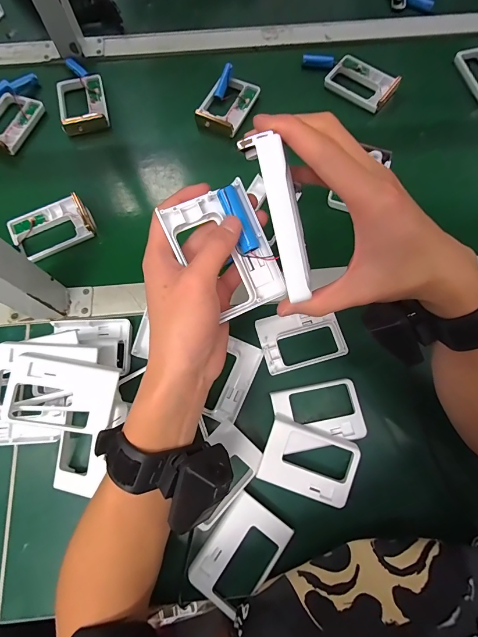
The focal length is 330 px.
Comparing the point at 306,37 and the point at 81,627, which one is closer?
the point at 81,627

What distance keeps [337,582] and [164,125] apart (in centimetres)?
68.2

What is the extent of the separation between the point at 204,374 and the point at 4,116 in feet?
1.803

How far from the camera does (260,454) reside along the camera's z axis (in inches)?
13.44

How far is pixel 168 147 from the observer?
0.613 metres

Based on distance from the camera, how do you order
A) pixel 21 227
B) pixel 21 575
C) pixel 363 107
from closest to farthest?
pixel 21 575 → pixel 21 227 → pixel 363 107

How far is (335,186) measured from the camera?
181 millimetres

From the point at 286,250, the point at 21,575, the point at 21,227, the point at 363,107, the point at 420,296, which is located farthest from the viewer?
the point at 363,107

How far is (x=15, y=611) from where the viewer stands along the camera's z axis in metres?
0.327

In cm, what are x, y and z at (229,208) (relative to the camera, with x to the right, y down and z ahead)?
(-0.6, -8.1, 24.3)

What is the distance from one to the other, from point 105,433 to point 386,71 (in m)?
0.649

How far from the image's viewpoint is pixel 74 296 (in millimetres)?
413

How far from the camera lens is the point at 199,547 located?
338 millimetres

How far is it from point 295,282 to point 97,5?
672 millimetres

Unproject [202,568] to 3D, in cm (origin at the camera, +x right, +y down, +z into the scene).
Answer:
(-3.5, 24.0, 32.1)

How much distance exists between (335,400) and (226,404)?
0.406 feet

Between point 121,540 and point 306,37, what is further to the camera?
point 306,37

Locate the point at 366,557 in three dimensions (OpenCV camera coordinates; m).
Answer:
(0.104, 0.196, 0.272)

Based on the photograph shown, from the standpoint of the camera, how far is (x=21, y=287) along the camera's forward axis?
324 mm

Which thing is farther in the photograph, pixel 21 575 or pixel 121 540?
pixel 21 575

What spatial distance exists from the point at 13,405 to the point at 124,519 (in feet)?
0.515

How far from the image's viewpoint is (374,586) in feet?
0.828

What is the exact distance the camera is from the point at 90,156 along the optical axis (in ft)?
1.681
